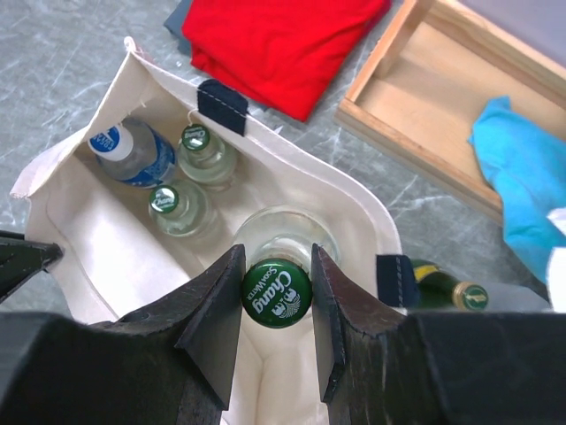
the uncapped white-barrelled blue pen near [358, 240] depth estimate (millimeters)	Not in this picture
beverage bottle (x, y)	[277, 292]
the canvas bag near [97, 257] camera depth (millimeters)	299
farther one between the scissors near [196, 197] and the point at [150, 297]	Not visible
